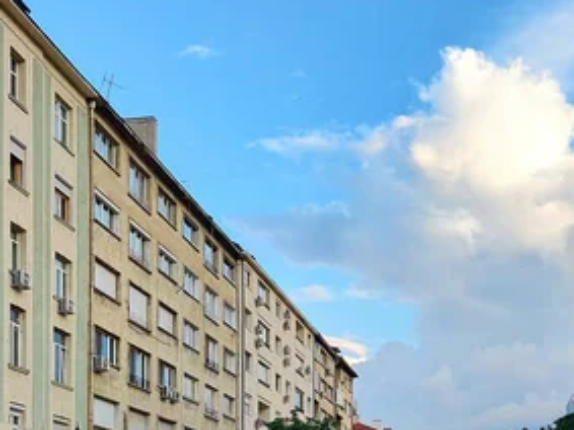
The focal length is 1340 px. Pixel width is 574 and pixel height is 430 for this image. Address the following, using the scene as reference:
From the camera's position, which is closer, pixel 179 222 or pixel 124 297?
pixel 124 297

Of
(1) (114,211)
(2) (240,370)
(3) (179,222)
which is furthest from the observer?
(2) (240,370)

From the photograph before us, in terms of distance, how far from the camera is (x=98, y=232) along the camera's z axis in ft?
159

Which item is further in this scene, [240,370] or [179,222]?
[240,370]

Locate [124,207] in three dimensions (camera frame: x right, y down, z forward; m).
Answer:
(-6.25, -0.27, 52.21)

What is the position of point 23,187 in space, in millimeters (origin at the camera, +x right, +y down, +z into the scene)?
(-7880, -811, 40629)

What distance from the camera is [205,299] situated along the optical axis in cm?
6799

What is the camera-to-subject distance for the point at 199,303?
6586 cm

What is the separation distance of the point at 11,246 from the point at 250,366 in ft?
134

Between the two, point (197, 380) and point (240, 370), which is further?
point (240, 370)

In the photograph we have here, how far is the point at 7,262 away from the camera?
3898cm

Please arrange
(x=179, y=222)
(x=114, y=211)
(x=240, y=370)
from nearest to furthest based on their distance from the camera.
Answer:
(x=114, y=211)
(x=179, y=222)
(x=240, y=370)

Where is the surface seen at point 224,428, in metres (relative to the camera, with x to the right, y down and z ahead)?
(-3.32, 11.32, 70.96)

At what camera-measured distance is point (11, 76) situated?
40.4 metres

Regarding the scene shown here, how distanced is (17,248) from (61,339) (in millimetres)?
5064

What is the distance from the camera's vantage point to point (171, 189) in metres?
60.9

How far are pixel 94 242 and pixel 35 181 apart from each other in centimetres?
637

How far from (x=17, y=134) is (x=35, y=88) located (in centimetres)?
255

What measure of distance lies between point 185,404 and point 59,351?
1819 cm

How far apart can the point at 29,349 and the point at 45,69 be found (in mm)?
9206

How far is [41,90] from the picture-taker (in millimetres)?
42924

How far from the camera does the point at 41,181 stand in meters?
42.4

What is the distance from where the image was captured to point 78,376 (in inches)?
1789
